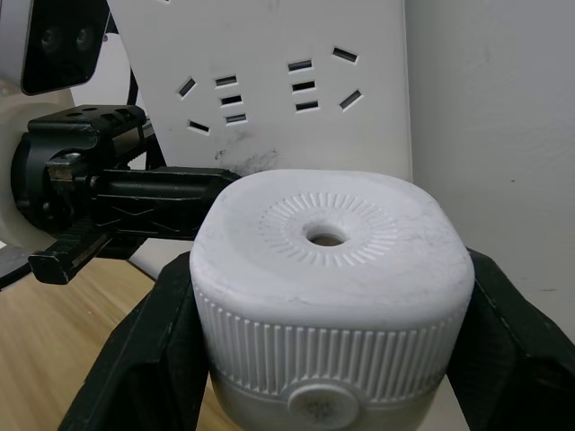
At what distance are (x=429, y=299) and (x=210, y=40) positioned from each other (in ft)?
0.29

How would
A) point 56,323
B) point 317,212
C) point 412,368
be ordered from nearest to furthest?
point 412,368 < point 317,212 < point 56,323

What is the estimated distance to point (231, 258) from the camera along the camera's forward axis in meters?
0.07

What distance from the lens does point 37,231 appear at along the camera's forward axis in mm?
128

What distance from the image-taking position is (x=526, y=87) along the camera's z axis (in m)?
0.13

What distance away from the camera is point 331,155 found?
111 mm

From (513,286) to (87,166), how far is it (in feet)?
0.42

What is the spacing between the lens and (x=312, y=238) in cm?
8.0

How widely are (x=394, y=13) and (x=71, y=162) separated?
0.11m

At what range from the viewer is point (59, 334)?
428mm

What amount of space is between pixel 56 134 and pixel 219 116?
5.8cm

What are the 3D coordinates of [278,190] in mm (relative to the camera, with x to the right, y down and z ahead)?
(-2, -6, 89)

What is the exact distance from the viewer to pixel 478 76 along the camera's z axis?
0.448 feet

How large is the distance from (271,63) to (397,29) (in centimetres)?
3.5

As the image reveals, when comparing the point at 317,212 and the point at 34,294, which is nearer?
the point at 317,212

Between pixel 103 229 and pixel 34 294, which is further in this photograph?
pixel 34 294

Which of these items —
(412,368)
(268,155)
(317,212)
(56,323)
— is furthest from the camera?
(56,323)

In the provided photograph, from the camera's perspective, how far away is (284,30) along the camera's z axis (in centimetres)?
9.4

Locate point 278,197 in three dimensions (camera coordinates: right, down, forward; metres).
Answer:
(-0.003, -0.004, 0.086)

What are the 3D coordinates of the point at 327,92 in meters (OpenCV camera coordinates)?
(0.011, -0.036, 0.102)

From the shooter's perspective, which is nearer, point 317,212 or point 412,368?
point 412,368

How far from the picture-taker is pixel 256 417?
6.9 cm
